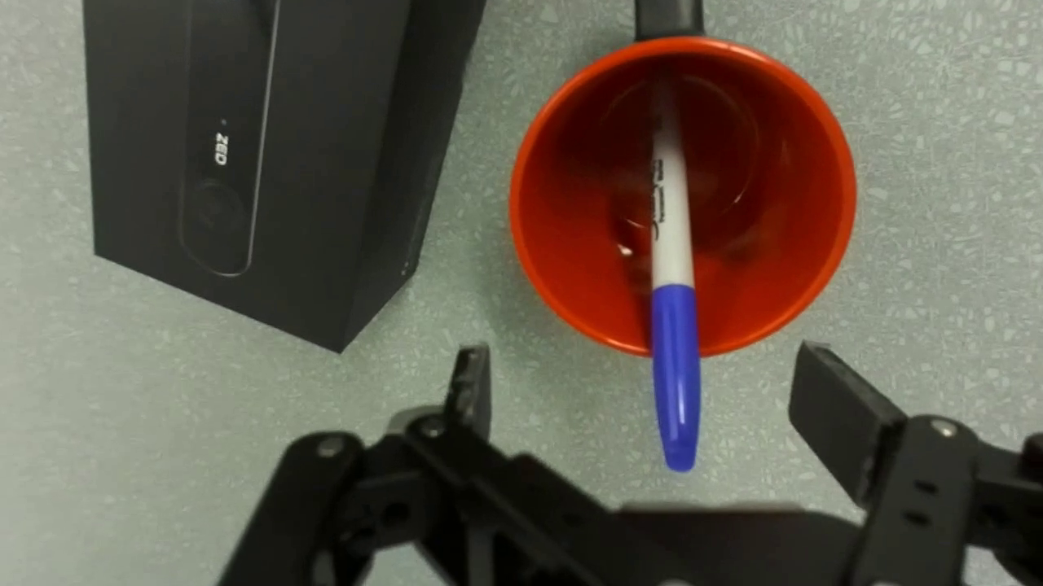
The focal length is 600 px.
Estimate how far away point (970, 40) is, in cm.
19.7
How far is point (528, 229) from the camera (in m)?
0.172
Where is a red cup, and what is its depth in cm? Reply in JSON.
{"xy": [766, 145], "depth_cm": 19.7}
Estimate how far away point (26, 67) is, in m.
0.283
